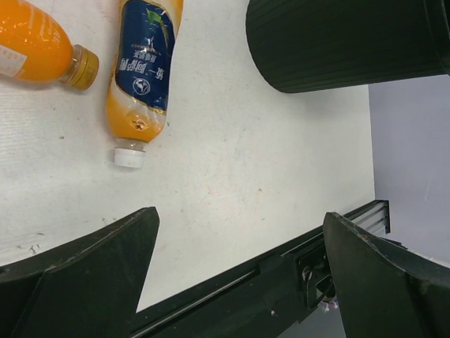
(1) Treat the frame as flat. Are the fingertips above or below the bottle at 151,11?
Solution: below
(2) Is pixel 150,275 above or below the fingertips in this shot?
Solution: below
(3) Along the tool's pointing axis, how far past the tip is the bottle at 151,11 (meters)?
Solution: 0.250 meters
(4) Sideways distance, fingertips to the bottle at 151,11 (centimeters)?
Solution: 9.8 centimeters to the left
